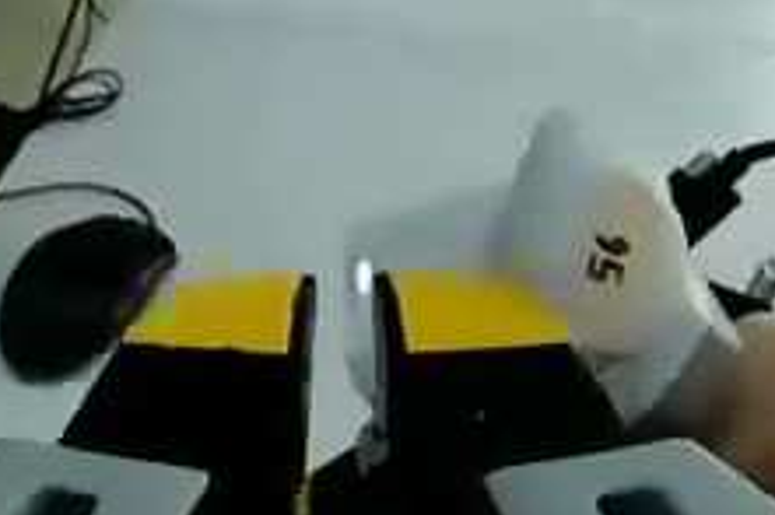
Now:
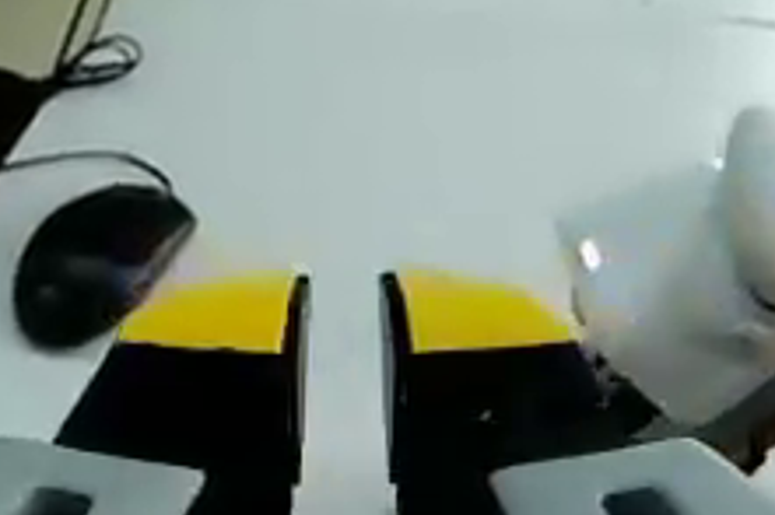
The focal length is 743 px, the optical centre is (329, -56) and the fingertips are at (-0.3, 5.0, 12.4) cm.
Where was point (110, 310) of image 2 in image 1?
[91, 341]
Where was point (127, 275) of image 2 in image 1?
[109, 306]
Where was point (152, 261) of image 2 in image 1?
[134, 291]
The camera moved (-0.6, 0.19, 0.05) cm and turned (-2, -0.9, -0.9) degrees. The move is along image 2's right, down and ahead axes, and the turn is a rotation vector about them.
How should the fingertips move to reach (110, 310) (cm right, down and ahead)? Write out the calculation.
In image 1: (91, 341)
Lens distortion: too large to triangulate
Depth by eye ~ 30.2 cm
Right of the camera ~ -10.1 cm
Down from the camera ~ 16.9 cm
From the fingertips = (right, down, depth) - fingertips = (-10.1, 16.9, 30.2) - (-0.3, 5.0, 12.4) = (-9.8, 11.9, 17.8) cm
Would closing now pinch that exact spot? no
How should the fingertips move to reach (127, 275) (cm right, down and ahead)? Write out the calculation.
In image 1: (109, 306)
Lens distortion: too large to triangulate
Depth by eye ~ 31.4 cm
Right of the camera ~ -9.4 cm
Down from the camera ~ 15.5 cm
From the fingertips = (right, down, depth) - fingertips = (-9.4, 15.5, 31.4) - (-0.3, 5.0, 12.4) = (-9.1, 10.5, 19.0) cm
Would closing now pinch that exact spot? no
